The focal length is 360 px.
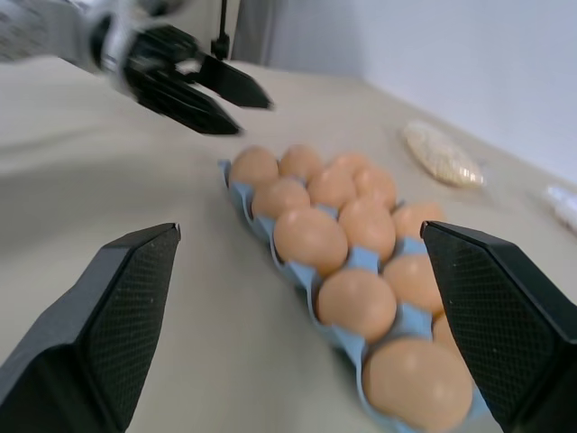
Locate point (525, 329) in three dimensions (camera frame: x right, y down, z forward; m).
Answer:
(0.043, 0.020, 0.062)

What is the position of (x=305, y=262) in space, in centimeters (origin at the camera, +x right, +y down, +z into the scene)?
(1.3, 2.9, 21.6)

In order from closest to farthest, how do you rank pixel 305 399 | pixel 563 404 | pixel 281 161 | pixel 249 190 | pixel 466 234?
pixel 563 404, pixel 466 234, pixel 305 399, pixel 249 190, pixel 281 161

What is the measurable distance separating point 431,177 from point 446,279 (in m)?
0.428

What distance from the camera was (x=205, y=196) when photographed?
1.012 feet

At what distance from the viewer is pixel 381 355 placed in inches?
6.80

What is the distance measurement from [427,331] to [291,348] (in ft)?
0.246

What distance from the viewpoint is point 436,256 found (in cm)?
9.6

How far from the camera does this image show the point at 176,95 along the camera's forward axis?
0.795ft

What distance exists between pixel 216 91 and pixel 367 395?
25.4cm

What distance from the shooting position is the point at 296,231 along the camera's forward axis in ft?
0.716

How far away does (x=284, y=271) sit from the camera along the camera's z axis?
8.88 inches

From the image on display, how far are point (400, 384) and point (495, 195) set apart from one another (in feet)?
1.343

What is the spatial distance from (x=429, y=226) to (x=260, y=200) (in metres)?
0.163

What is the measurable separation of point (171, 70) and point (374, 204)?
0.173 meters

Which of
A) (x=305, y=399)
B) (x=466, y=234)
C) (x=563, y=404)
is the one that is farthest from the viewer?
(x=305, y=399)

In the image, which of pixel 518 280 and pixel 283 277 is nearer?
pixel 518 280

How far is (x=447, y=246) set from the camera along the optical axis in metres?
0.089

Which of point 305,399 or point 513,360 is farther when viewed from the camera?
point 305,399

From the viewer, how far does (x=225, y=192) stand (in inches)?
12.62

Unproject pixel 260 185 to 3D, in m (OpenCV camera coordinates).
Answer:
(-0.018, -0.023, 0.274)

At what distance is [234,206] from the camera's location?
1.003ft
